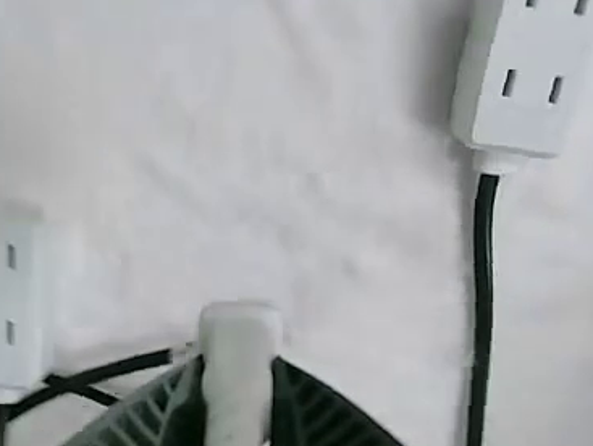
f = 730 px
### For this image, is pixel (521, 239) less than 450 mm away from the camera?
Yes.

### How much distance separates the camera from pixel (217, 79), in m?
It's 0.210 m away.

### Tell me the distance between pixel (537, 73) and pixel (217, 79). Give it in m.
approx 0.086 m

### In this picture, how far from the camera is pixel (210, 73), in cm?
Depth: 20.9 cm.

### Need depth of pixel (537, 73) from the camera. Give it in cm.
It's roughly 19.4 cm from the lens.

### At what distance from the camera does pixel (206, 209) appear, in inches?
The depth is 8.6 in.

